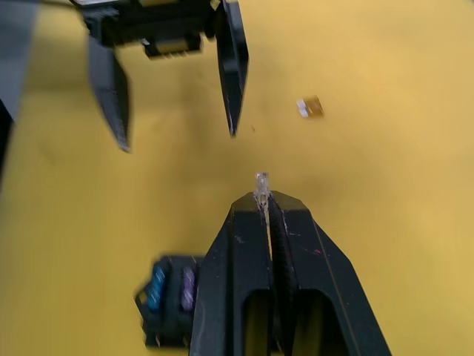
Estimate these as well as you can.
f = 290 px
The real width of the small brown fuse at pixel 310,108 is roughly 2.1 centimetres.
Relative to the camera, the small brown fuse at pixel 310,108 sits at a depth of 25.2 centimetres.
